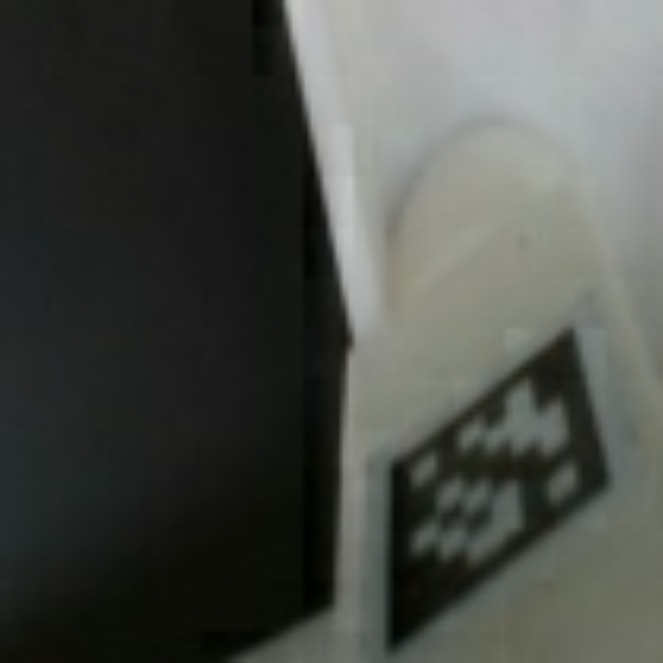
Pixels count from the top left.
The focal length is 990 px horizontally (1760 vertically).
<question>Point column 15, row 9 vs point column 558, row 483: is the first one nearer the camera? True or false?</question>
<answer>False</answer>
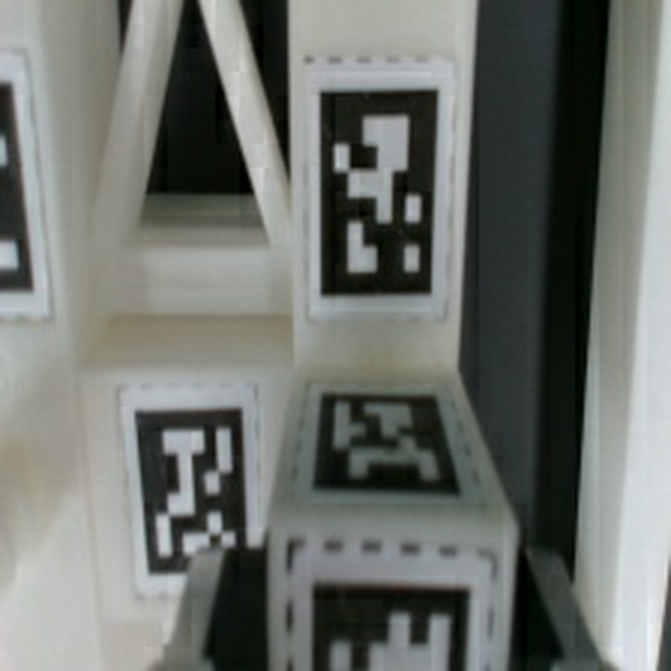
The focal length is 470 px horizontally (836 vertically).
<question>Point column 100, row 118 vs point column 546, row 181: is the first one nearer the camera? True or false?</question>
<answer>True</answer>
